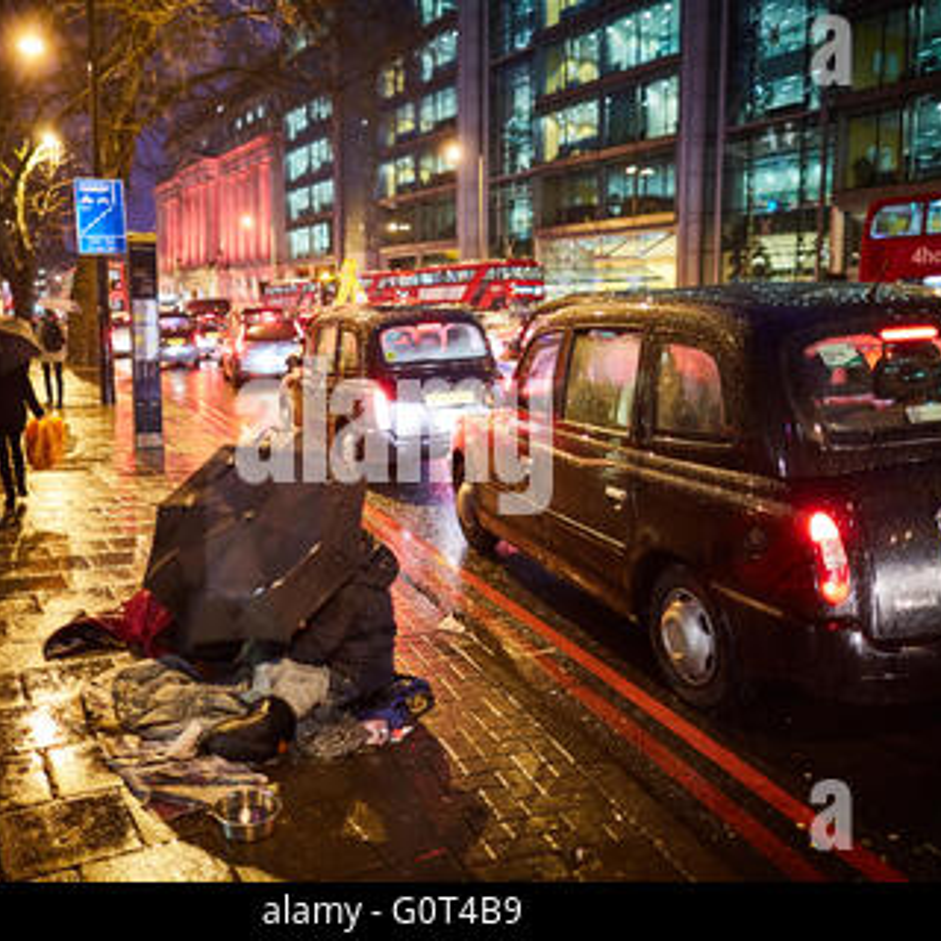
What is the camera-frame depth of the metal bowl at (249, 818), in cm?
353.0
